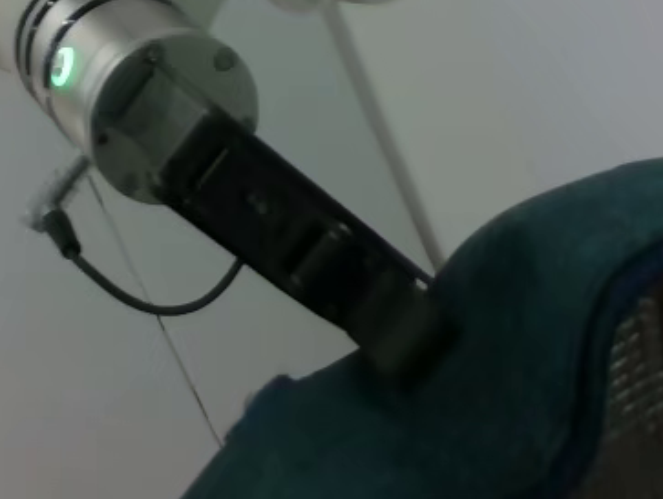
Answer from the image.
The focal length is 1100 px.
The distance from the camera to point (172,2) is 0.46 m.
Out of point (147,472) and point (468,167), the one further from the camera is point (147,472).
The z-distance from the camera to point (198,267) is 1.50 m.
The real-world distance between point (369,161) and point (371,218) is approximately 0.08 m.
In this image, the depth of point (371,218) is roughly 1.52 m.
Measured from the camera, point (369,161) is 1.51 m away.
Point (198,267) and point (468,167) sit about 0.42 m from each other.
